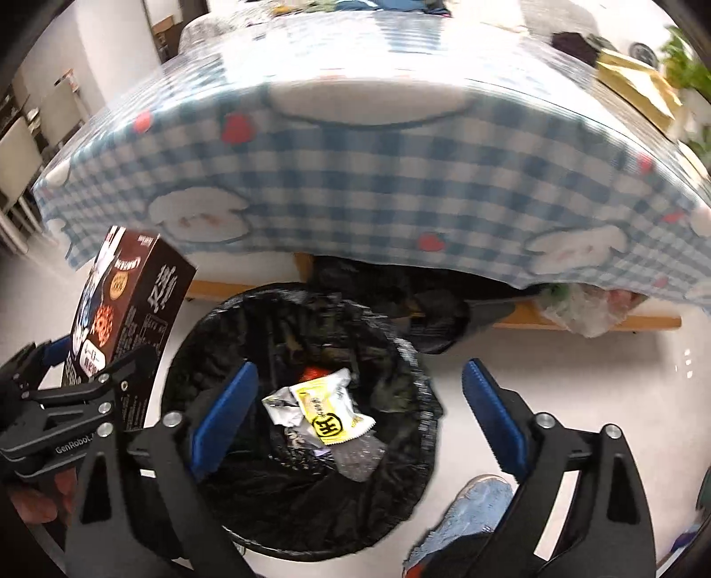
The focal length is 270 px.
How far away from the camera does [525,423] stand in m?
0.07

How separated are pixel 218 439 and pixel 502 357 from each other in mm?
528

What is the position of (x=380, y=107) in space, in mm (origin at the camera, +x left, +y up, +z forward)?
(-9, 88, 112)

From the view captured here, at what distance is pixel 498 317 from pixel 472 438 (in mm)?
242

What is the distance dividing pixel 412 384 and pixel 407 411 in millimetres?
33

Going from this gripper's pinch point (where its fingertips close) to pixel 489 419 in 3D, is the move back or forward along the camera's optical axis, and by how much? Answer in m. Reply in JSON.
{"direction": "back", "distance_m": 0.046}

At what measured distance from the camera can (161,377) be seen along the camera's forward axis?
473 millimetres

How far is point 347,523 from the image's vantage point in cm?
19.4

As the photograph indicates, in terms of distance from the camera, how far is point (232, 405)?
8.6 centimetres

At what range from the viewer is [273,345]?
0.33 meters

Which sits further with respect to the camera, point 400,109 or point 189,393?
point 189,393

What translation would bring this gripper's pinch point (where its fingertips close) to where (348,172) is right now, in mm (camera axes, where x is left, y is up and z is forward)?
(9, 106, 22)

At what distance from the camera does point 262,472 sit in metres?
0.29

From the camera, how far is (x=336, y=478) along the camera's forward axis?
0.973ft

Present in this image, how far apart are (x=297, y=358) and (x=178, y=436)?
31.3 centimetres

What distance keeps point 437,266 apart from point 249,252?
0.17 metres

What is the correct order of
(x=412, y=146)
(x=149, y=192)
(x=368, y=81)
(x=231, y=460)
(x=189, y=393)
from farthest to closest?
(x=231, y=460) > (x=189, y=393) > (x=149, y=192) > (x=412, y=146) > (x=368, y=81)

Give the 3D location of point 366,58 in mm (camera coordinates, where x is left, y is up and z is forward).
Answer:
(-2, 125, 109)

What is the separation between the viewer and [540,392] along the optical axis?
17.30 inches

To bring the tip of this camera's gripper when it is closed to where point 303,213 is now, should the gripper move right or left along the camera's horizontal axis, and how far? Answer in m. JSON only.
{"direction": "left", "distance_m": 0.043}

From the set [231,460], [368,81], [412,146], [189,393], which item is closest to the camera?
[368,81]

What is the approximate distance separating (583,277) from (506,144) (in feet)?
0.63

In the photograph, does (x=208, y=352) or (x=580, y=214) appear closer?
(x=580, y=214)

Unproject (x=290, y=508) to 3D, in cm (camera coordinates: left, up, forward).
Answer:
(7.8, -23.9, 22.1)

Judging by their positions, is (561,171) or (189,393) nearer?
(561,171)

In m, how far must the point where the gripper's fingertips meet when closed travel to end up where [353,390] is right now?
0.26

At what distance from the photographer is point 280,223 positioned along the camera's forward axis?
0.657 ft
